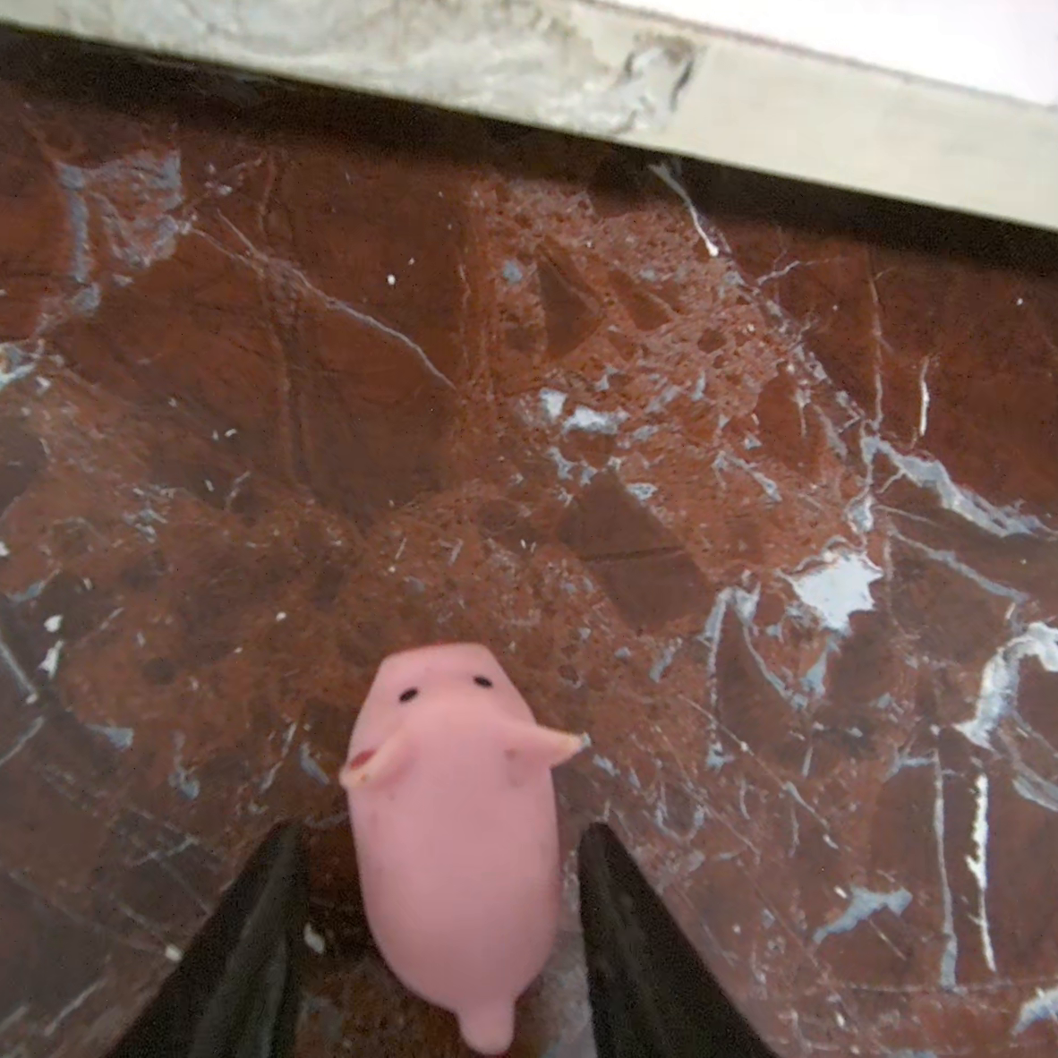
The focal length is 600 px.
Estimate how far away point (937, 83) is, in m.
0.07
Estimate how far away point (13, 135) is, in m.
0.12
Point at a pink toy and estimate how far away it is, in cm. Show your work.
Location: (449, 757)
Endpoints: (353, 827), (559, 862)
Size in the image = √((559 − 353)² + (862 − 827)²) = 209 px
Physical size ≈ 3.0 cm
Depth = focal length × physical size ÷ size in the image = 600 × 3.0 ÷ 209 = 8.6 cm
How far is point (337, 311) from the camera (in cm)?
12.6
